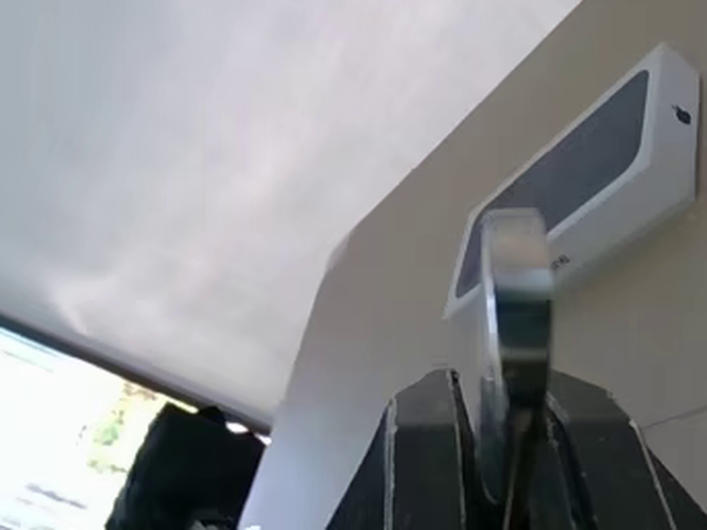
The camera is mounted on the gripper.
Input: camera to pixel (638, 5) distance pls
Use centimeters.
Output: 52.9 centimeters
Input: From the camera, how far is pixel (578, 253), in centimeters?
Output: 41.4 centimeters
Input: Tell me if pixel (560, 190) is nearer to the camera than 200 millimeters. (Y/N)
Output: N
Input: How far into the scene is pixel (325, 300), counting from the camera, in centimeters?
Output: 91.2 centimeters
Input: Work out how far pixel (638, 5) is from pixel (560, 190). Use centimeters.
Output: 17.5 centimeters
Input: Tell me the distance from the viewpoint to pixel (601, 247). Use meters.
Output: 0.405 meters
